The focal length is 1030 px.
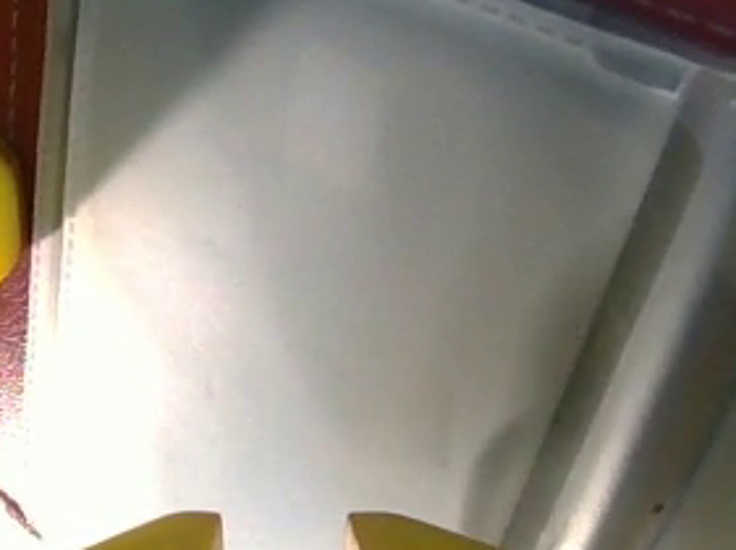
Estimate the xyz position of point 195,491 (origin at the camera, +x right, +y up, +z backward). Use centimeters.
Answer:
(-1.9, -2.4, -11.4)

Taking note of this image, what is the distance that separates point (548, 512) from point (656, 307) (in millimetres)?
22

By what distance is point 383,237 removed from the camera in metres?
0.086

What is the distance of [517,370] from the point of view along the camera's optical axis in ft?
0.275

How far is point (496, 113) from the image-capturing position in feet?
0.248

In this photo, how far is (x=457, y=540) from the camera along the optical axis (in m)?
0.085

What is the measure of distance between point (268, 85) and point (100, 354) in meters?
0.043

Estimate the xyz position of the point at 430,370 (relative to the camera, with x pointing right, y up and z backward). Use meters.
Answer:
(0.005, -0.008, -0.089)

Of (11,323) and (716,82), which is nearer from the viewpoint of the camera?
(716,82)

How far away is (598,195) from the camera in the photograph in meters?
0.074

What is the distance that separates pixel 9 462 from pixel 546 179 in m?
0.097

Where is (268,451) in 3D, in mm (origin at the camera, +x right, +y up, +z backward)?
(-10, -18, -105)

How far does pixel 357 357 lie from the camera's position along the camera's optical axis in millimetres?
93

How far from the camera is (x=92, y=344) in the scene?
0.114 meters

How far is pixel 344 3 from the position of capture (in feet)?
0.260

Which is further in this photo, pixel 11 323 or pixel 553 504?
pixel 11 323

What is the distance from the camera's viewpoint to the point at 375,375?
0.092 metres

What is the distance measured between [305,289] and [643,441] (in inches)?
1.22

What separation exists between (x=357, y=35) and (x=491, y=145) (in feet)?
0.045
